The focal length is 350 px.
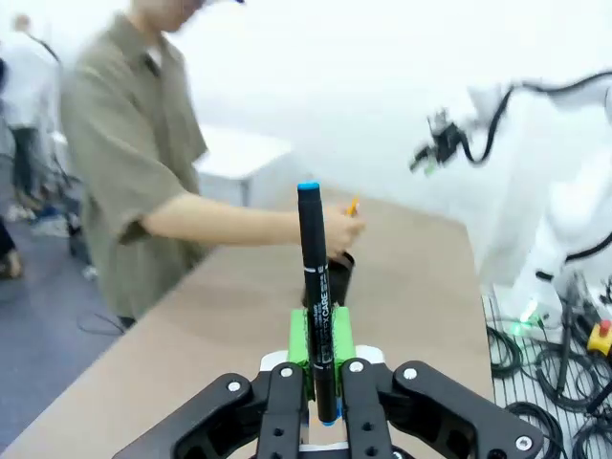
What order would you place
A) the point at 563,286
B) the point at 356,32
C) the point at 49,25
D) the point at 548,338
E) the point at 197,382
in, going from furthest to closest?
the point at 49,25 > the point at 356,32 > the point at 563,286 > the point at 548,338 > the point at 197,382

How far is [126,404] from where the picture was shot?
0.379m

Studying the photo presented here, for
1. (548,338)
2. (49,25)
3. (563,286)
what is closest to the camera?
(548,338)

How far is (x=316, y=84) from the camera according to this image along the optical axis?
134.7cm

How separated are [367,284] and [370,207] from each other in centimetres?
38.1

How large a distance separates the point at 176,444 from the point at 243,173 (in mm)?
1098

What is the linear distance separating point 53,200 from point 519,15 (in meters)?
3.135

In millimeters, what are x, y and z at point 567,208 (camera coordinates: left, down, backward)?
(-618, -59, -652)

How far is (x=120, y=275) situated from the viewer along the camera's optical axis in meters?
0.721

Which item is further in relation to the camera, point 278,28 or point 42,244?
point 42,244

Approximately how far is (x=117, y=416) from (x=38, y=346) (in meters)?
1.497

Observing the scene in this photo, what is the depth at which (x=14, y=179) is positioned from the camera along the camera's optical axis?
1990 mm

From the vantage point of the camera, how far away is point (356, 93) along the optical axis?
1.299 metres

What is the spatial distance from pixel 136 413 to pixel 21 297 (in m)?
1.898

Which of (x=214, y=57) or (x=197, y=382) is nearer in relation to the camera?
(x=197, y=382)

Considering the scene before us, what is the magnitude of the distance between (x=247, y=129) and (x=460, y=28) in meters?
1.051

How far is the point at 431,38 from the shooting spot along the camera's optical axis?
1.064 meters

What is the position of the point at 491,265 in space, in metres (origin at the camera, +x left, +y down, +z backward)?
(-0.844, 0.142, -1.413)

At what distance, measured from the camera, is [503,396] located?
0.618 metres

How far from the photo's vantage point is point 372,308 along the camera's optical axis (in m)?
0.629

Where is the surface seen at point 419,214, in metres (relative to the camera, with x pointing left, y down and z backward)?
(-0.352, -0.060, -1.036)

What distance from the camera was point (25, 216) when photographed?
2243 mm
